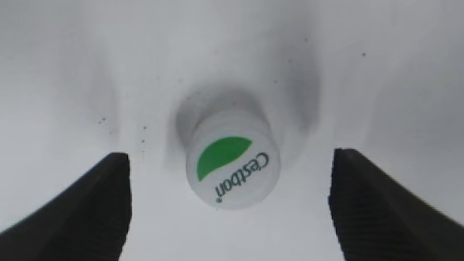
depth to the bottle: 11.9 cm.
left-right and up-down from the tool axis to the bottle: Left 0.0 cm, up 0.8 cm.
